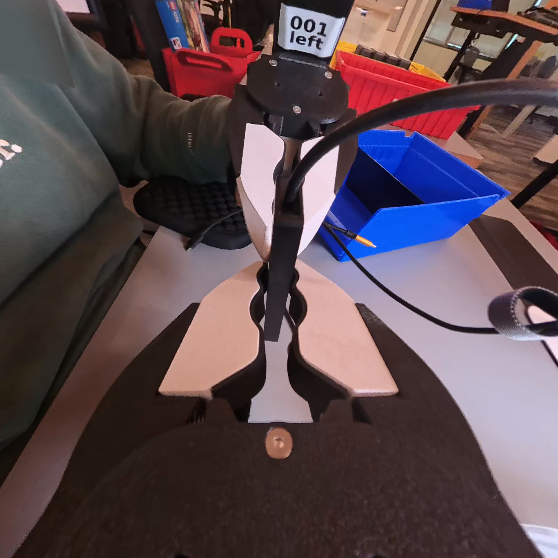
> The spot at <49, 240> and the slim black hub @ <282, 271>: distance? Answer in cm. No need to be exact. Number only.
21
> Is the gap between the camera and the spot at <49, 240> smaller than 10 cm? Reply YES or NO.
NO
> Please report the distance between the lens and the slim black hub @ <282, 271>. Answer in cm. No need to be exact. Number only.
11
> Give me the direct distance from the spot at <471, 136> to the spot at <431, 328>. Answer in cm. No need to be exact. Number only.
542
